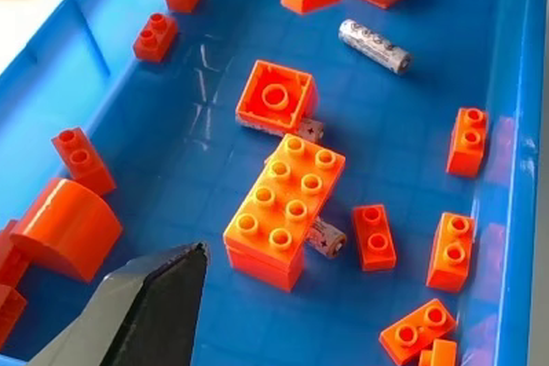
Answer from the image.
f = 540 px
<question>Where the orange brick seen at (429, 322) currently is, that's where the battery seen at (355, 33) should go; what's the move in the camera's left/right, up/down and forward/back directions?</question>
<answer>right by 28 mm, down by 151 mm, back by 89 mm</answer>
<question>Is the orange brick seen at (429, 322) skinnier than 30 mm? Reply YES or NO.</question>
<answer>YES</answer>
